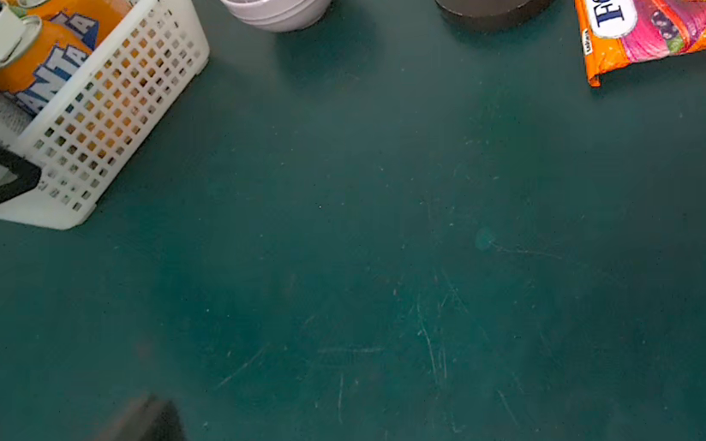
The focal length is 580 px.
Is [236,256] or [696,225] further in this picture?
[236,256]

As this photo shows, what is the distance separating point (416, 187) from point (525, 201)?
82 mm

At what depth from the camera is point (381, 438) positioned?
0.363 metres

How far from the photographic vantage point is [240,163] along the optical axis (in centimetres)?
50.4

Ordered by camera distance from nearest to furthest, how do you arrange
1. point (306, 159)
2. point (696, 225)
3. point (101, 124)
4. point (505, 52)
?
point (696, 225) → point (505, 52) → point (306, 159) → point (101, 124)

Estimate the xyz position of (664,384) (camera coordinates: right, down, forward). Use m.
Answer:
(0.170, 0.082, 0.309)

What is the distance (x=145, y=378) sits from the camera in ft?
1.473

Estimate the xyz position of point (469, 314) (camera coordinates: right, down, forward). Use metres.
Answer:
(0.076, 0.053, 0.370)

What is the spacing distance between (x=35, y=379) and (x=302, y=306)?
0.210m

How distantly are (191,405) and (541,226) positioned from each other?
25.4 centimetres

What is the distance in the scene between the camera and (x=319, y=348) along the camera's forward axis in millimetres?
403

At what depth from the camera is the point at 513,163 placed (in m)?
0.401

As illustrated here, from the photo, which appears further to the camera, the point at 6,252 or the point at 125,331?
the point at 6,252

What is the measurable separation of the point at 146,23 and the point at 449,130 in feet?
0.892

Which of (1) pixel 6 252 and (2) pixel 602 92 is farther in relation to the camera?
(1) pixel 6 252

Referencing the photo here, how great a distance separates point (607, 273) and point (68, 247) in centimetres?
43.5

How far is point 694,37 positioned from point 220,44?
0.439m

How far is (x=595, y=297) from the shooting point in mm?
342

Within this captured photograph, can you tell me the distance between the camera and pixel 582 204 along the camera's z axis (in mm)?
367

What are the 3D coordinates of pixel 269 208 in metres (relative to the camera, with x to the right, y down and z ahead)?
(-0.060, -0.013, 0.469)

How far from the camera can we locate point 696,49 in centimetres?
36.7

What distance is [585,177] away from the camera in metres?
0.374

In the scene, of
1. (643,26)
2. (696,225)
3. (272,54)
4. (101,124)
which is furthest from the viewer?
(272,54)
